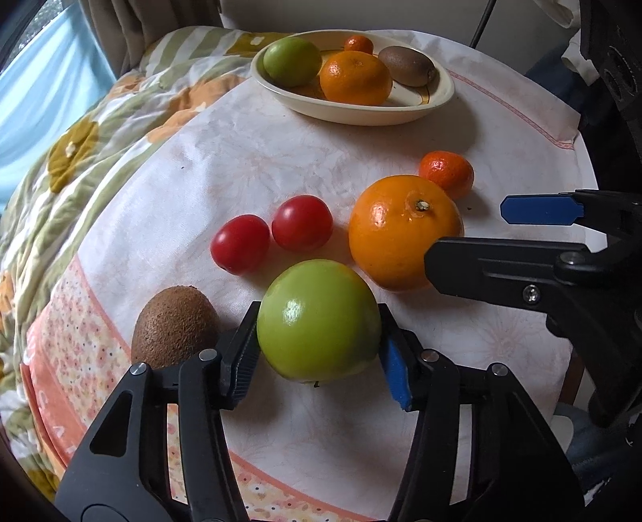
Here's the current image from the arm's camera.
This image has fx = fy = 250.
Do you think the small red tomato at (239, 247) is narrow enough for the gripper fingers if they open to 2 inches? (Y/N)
Y
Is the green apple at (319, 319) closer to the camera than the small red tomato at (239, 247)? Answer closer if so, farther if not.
closer
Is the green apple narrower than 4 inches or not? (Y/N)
Y
